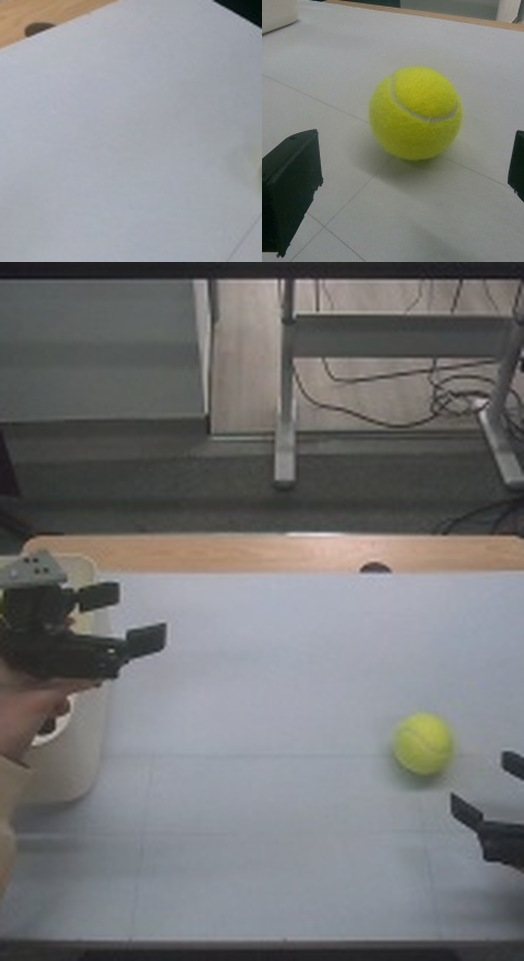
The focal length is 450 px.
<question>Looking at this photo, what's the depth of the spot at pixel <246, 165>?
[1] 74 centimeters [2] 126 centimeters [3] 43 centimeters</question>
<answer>3</answer>
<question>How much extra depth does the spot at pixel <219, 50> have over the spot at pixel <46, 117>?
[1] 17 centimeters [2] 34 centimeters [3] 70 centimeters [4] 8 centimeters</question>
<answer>1</answer>
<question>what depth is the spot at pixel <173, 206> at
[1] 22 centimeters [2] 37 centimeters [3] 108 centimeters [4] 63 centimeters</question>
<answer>2</answer>
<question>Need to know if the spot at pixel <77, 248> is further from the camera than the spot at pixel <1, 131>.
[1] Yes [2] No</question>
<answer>2</answer>
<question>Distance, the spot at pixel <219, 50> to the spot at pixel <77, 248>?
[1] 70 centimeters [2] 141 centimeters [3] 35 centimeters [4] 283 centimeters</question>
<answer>3</answer>
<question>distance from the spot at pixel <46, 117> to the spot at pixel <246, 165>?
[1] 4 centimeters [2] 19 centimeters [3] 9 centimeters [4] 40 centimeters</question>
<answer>2</answer>
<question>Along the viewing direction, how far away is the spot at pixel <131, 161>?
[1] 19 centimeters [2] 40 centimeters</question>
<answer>2</answer>
